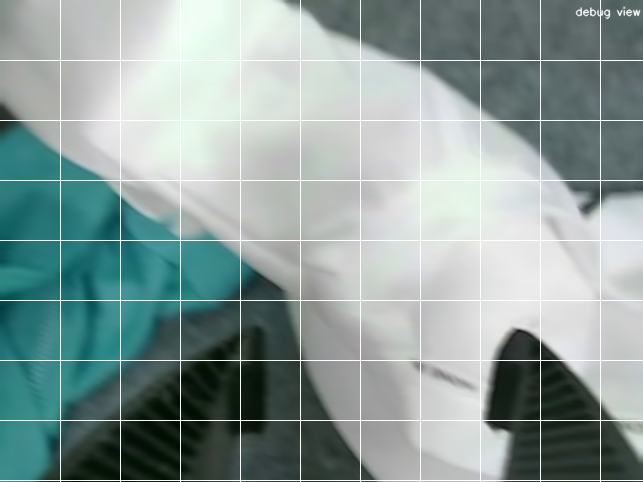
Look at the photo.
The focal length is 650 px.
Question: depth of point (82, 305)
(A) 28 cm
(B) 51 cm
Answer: A

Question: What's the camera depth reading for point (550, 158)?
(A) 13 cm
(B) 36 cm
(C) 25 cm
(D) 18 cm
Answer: C

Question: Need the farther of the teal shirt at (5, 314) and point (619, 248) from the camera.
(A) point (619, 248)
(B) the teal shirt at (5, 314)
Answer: B

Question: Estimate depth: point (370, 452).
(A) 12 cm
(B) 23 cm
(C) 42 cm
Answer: B

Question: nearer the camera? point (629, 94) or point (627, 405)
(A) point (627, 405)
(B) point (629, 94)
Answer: A

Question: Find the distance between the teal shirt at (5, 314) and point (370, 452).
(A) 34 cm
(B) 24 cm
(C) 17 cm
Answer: C

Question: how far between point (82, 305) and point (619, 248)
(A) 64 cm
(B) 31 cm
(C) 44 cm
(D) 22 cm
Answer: D

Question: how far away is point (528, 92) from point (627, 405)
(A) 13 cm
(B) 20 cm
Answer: A

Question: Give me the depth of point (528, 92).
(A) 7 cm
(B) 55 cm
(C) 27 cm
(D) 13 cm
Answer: C

